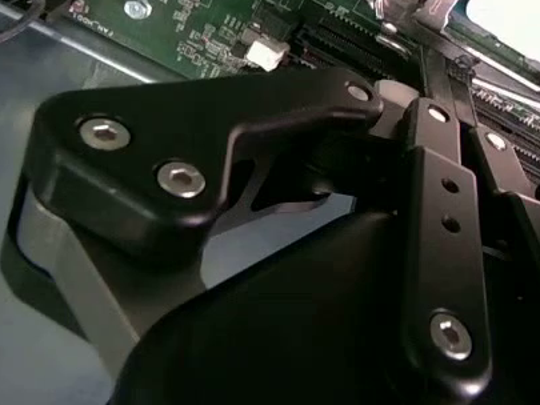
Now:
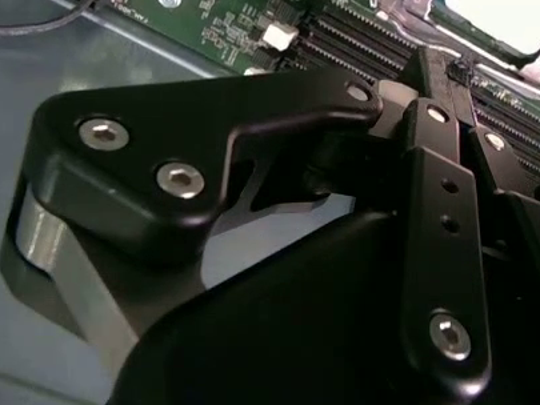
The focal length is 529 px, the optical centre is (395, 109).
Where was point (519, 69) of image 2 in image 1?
out of view
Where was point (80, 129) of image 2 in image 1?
on the gripper
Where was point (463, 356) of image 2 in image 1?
on the gripper
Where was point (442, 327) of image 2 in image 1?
on the gripper
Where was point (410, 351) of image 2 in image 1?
on the gripper
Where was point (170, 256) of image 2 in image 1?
on the gripper
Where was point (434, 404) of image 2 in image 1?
on the gripper
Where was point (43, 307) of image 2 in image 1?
on the gripper
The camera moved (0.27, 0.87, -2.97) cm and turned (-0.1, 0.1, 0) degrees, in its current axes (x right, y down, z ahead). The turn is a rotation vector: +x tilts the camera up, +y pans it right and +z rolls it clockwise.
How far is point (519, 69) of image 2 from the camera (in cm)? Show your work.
In image 1: out of view, so can't triangulate
Depth ≈ 18.8 cm
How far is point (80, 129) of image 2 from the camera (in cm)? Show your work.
In image 1: it moves with the camera, so can't triangulate
Depth ≈ 7.0 cm
